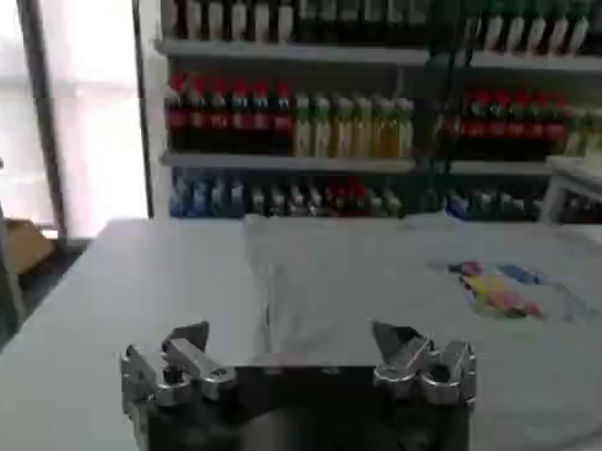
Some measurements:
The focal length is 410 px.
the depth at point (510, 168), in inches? 60.1
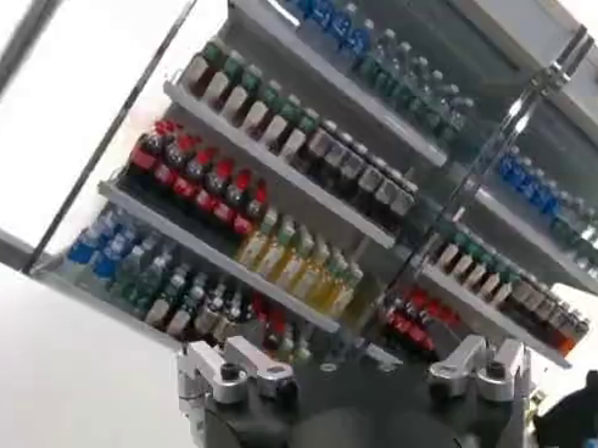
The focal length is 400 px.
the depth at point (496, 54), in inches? 50.0
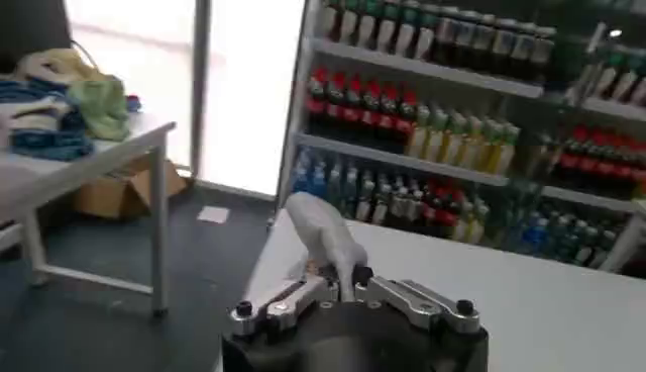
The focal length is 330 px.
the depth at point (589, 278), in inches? 24.3
